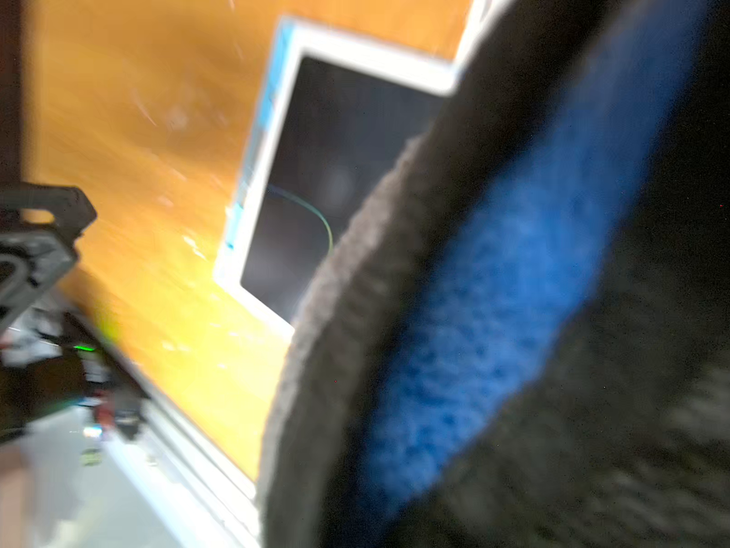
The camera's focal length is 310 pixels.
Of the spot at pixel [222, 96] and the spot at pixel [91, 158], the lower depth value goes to the spot at pixel [222, 96].
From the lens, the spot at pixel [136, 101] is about 28.9 cm away.
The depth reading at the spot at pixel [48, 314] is 38.4 cm.
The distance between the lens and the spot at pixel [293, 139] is 21.1 cm.
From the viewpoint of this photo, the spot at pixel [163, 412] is 31.5 cm away.
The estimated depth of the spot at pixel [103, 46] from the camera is 30.6 cm.
